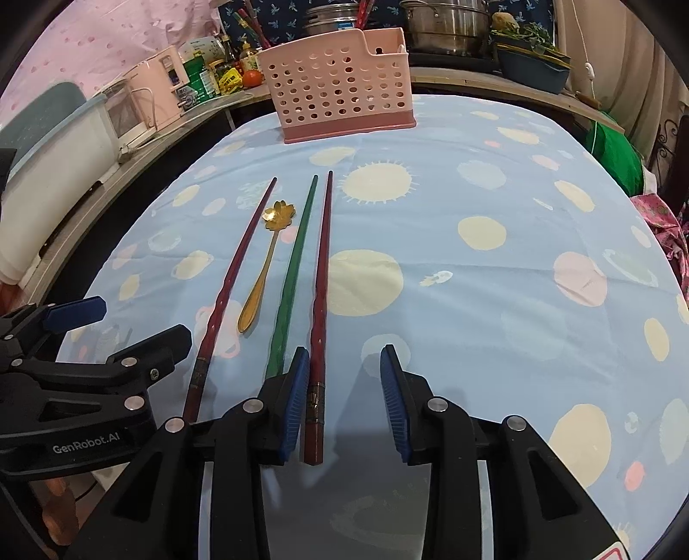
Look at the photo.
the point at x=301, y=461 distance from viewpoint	10.3 centimetres.
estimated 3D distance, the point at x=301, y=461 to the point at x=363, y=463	2.9 centimetres.
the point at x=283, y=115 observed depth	29.9 centimetres.
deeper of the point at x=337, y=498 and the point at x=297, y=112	The point at x=297, y=112.
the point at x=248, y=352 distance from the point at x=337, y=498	9.3 centimetres.
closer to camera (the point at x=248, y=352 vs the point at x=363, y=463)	The point at x=363, y=463.
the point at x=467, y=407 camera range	10.5 centimetres.
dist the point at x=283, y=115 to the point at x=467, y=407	37.6 centimetres.
